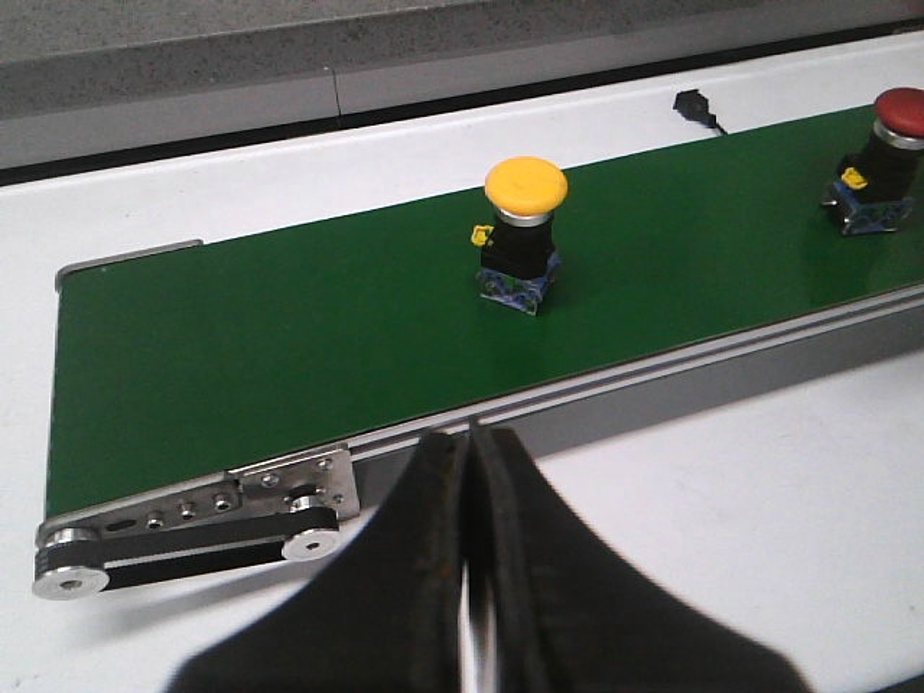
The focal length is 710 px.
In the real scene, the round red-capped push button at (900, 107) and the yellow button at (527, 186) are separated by 19.9 centimetres, point to point.
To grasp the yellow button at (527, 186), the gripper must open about 3.7 centimetres.
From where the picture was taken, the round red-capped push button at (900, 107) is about 35.7 centimetres away.
